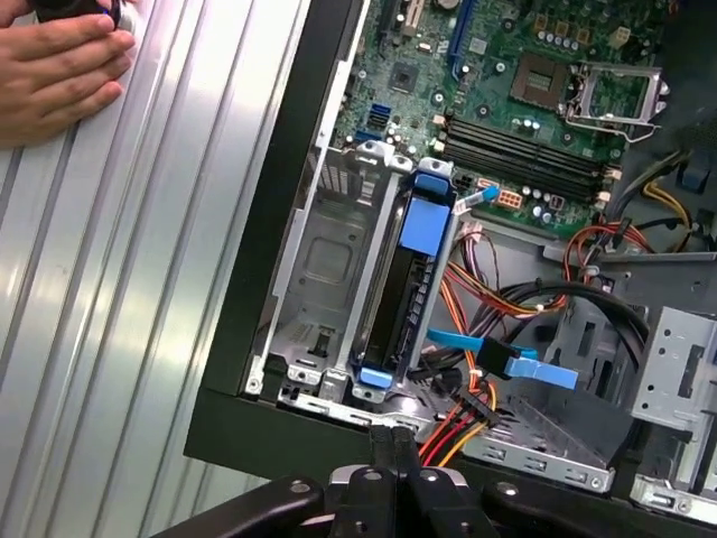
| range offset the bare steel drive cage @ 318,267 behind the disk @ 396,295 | 5.9 in |
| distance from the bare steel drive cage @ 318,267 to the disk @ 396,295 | 6.4 in |
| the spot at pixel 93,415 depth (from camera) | 15.5 in |
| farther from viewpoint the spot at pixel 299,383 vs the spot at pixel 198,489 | the spot at pixel 198,489 |
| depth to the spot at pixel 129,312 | 15.4 in |
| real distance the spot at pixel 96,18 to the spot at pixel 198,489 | 15.8 in |
